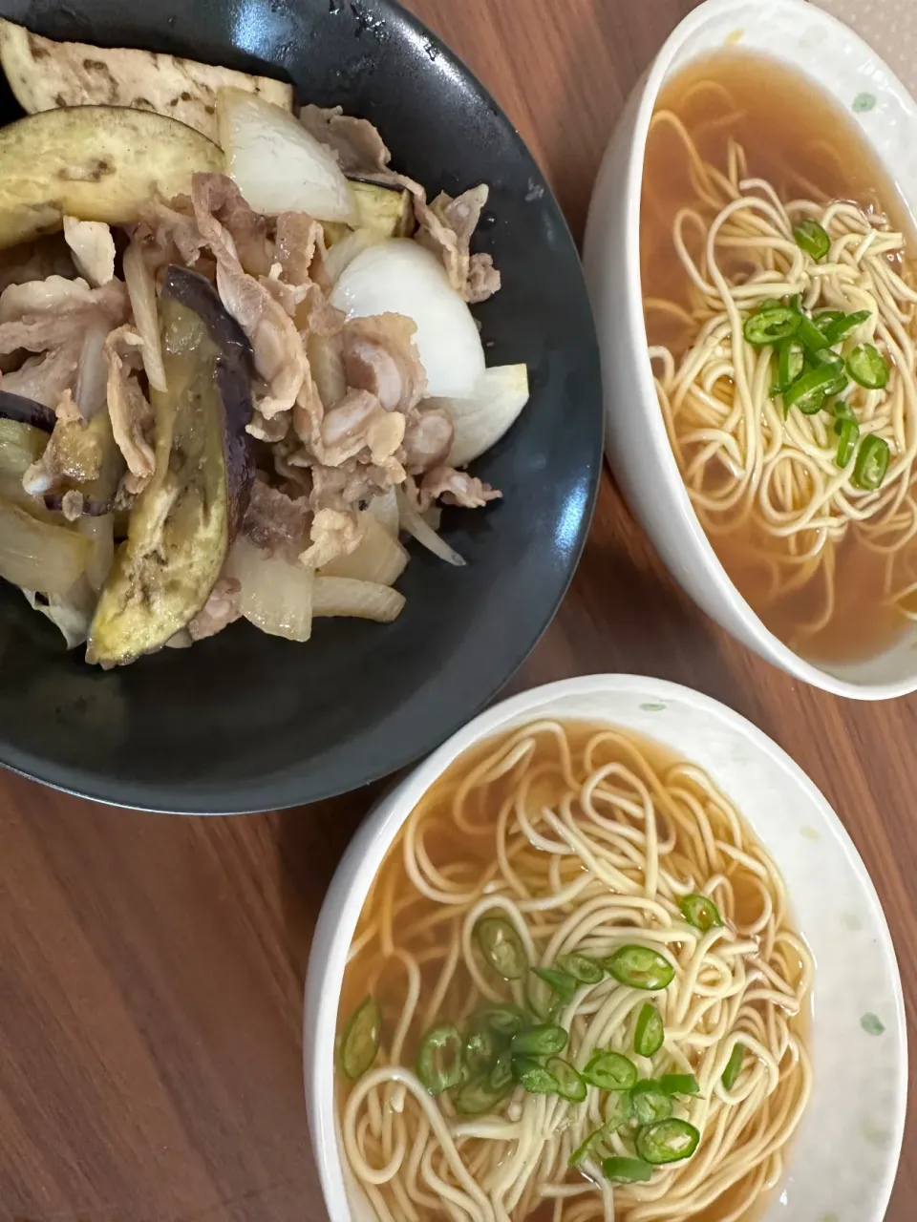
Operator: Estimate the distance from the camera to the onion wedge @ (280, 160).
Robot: 12.7 inches
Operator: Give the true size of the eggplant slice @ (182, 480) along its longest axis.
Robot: 3.2 inches
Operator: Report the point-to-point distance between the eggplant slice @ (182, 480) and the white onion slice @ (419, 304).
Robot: 3.1 inches
